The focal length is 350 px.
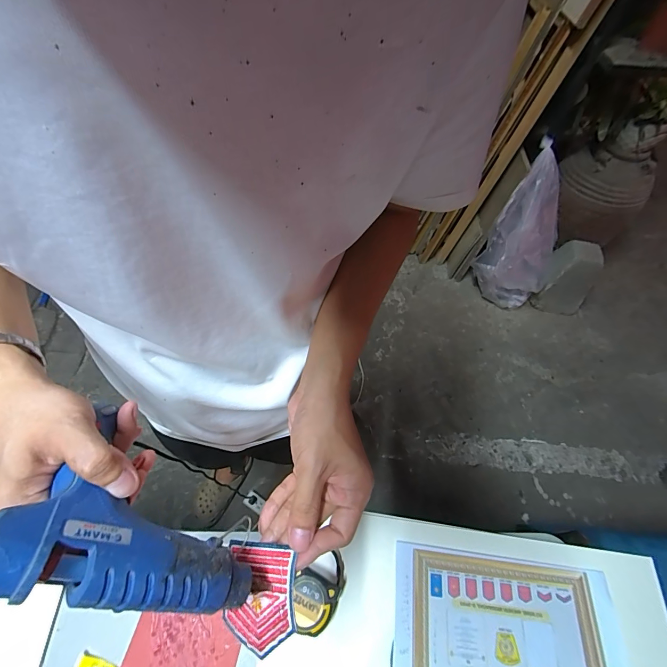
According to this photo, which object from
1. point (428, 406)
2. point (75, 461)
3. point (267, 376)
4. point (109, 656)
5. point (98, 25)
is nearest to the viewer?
point (98, 25)

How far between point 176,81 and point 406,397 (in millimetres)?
1359

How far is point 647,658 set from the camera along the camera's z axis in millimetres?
450

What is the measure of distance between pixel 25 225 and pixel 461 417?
54.75 inches

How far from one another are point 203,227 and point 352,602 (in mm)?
519

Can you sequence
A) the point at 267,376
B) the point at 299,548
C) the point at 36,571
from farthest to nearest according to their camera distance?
the point at 267,376
the point at 299,548
the point at 36,571

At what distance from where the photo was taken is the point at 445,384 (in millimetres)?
1437

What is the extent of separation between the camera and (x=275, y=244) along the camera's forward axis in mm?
237

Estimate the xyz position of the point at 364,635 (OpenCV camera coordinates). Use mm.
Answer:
(40, 399, 458)

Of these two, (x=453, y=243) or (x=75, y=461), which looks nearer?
(x=75, y=461)

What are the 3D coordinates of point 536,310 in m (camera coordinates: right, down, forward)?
(0.958, -0.109, 1.635)

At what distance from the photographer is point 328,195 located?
229 millimetres

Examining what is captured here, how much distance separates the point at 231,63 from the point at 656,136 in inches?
65.88

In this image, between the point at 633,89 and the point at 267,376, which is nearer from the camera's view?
the point at 267,376

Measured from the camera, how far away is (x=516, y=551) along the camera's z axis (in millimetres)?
509

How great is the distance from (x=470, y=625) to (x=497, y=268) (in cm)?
122.5

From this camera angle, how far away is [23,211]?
0.191 metres

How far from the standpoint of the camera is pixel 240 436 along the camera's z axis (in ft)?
1.449

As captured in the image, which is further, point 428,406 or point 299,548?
point 428,406

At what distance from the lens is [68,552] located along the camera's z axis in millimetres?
181

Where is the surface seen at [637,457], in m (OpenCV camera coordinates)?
(1.135, 0.465, 1.296)

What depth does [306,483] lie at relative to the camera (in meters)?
0.258

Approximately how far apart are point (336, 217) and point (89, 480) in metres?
0.232
